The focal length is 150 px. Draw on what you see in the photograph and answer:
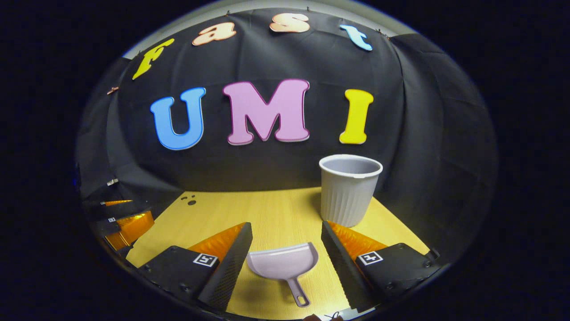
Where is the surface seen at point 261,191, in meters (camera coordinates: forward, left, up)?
(0.645, 0.115, -0.142)

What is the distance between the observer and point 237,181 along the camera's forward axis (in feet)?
2.009

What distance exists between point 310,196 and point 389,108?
59.8cm

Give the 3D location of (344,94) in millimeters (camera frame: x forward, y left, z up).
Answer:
(468, -230, 313)

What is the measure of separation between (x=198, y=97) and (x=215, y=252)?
0.578 metres

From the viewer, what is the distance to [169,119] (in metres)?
0.427

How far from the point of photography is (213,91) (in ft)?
1.384

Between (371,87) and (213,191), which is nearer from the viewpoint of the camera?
(371,87)

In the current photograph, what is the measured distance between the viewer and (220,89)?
0.424 metres

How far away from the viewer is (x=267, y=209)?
506 mm

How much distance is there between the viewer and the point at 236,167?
1.908ft

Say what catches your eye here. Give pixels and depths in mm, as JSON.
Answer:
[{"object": "black cloth wall", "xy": [276, 165], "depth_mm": 591}]

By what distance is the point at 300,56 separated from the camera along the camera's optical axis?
15.47 inches

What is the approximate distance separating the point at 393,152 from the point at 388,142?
0.078 meters

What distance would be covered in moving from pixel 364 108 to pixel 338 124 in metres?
0.155

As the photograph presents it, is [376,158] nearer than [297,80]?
No

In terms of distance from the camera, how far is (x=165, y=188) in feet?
1.763
